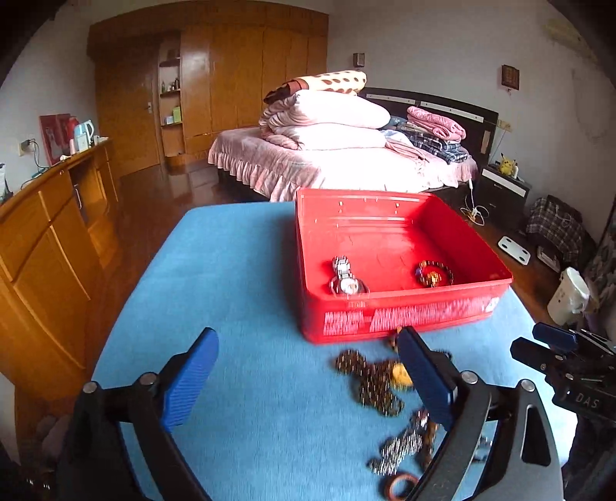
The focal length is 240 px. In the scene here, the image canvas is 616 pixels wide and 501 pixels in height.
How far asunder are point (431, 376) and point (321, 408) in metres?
0.13

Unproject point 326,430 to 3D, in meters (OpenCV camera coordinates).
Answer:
(0.015, 0.131, 0.150)

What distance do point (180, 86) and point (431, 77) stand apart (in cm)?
300.7

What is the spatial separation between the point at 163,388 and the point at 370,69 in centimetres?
356.9

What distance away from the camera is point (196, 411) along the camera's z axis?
0.15m

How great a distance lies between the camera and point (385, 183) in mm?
1085

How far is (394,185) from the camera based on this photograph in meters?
1.13

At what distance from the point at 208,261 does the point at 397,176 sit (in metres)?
1.11

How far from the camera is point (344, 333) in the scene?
20.7 centimetres

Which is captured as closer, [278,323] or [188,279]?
[278,323]

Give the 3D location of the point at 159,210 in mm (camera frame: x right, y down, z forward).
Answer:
(-1202, -419, 1619)

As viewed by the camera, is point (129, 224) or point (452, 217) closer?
point (452, 217)

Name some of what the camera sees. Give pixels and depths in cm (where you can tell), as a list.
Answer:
- table (230,289): 27.0 cm
- bead bracelet (432,273)
- watch (346,279): 27.5 cm
- bed (346,169): 95.1 cm
- box (404,308): 19.2 cm

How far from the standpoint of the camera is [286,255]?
324 mm

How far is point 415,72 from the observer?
1864 millimetres

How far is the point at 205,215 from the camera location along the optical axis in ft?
1.36

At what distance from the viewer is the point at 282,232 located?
0.37 m

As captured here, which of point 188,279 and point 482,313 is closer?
point 482,313
